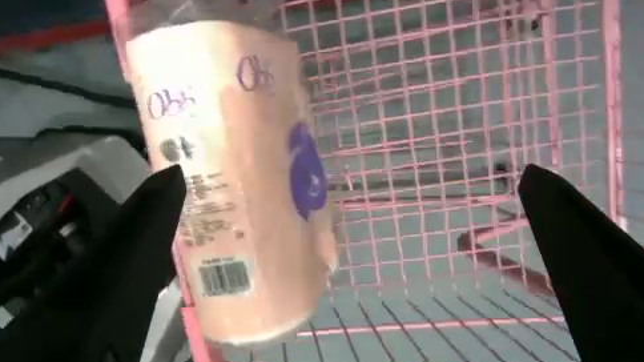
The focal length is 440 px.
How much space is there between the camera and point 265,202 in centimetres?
28.4

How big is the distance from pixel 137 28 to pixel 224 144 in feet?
0.309

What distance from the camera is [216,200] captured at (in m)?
0.272

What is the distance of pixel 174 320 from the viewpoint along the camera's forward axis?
81.6 centimetres

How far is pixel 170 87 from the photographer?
0.847 feet

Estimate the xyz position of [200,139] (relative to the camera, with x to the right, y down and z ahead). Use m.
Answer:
(-0.074, -0.025, 0.264)

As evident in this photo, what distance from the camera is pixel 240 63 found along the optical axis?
0.895ft

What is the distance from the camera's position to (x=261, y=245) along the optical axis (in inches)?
11.03

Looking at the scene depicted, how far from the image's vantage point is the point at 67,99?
0.915 m

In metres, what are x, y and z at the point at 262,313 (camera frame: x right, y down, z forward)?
(-0.039, 0.087, 0.283)

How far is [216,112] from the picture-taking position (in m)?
0.264

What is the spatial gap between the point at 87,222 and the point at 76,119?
25.5cm

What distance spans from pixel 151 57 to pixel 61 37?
80.5 cm

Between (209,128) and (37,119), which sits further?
(37,119)

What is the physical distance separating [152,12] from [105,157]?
543mm

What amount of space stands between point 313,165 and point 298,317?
114mm

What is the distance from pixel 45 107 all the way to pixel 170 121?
830 millimetres

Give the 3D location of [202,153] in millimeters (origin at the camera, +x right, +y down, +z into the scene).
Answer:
(-73, -16, 265)

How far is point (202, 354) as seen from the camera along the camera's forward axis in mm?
328

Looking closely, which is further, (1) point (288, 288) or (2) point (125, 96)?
(2) point (125, 96)

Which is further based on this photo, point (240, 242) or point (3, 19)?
point (3, 19)
